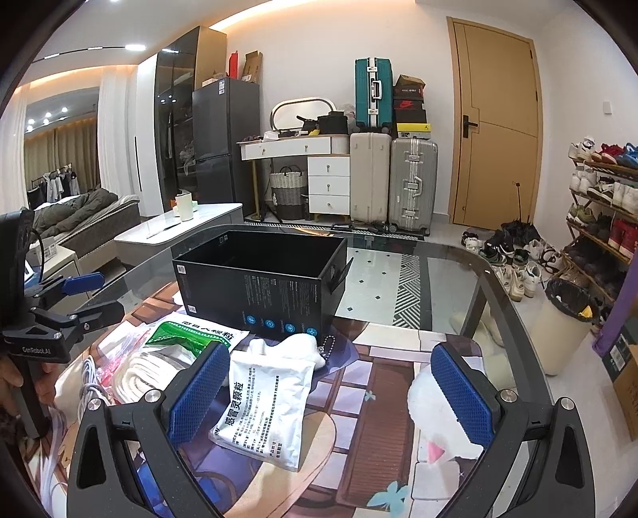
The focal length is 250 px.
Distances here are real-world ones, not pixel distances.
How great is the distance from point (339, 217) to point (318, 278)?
74.75 inches

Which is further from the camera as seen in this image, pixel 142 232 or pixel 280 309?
pixel 142 232

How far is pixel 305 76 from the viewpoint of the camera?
5.828ft

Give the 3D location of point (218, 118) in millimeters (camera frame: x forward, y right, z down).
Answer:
(1717, -1028, -1434)

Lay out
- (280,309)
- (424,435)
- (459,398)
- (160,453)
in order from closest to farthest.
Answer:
(160,453) < (459,398) < (424,435) < (280,309)

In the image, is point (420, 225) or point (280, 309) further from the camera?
point (420, 225)

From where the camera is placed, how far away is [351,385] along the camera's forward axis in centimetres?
19.1

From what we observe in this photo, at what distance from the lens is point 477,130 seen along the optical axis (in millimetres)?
1602

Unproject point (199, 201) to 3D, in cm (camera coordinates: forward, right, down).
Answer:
(224.2, -138.8, -78.7)

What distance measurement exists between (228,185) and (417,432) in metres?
2.349

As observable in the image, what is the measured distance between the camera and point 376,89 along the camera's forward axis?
1384 mm

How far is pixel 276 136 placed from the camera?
1806 mm

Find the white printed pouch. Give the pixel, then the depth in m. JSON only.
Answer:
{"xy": [266, 403], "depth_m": 0.152}

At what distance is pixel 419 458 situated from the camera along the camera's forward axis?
0.127 meters

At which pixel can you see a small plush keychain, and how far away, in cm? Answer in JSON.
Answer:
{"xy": [295, 347], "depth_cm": 20.0}

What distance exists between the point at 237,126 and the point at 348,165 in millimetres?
1144

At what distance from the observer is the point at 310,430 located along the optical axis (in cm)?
15.4

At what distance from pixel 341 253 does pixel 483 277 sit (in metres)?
0.278

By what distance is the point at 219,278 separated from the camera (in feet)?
0.734

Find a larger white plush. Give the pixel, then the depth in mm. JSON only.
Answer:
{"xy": [434, 414], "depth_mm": 159}
